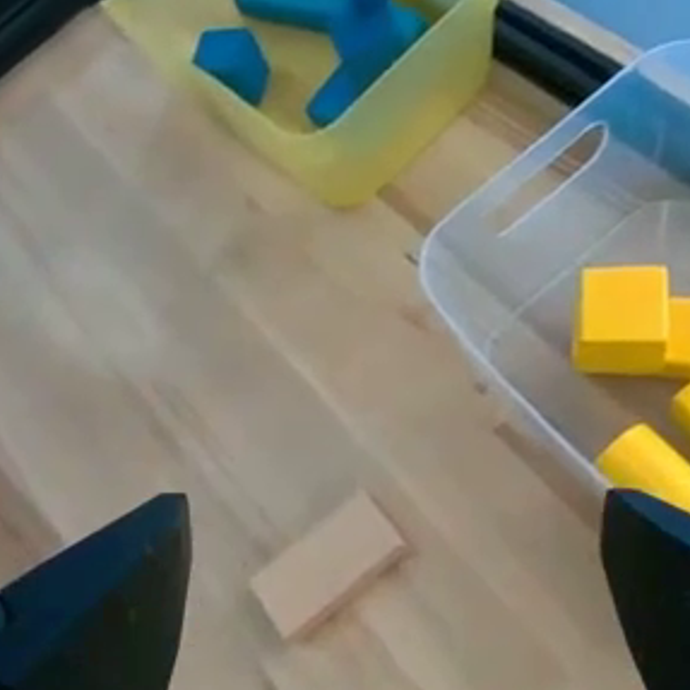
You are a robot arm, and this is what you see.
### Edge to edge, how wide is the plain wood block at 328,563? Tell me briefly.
Roughly 1.2 in.

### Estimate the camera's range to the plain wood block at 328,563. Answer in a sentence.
The depth is 12.3 in.

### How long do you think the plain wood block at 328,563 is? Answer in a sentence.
It's 2.5 in long.

